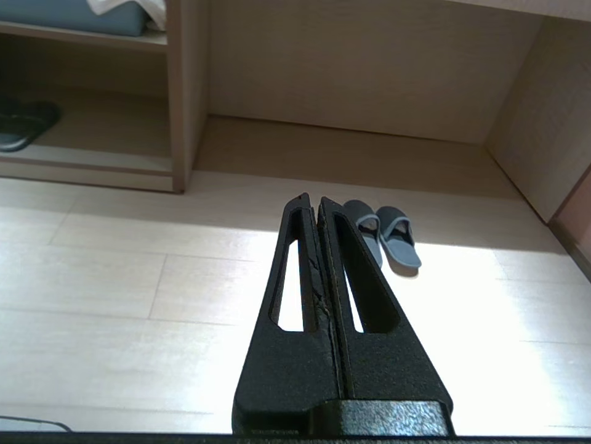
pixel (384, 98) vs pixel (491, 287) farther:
pixel (384, 98)
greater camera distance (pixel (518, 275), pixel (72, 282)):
pixel (518, 275)
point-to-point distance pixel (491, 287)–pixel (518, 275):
11.6cm
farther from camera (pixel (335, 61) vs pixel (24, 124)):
pixel (335, 61)
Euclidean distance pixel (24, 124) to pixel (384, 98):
123.8cm
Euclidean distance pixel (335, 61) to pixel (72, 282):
113.9cm
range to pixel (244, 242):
106.5cm
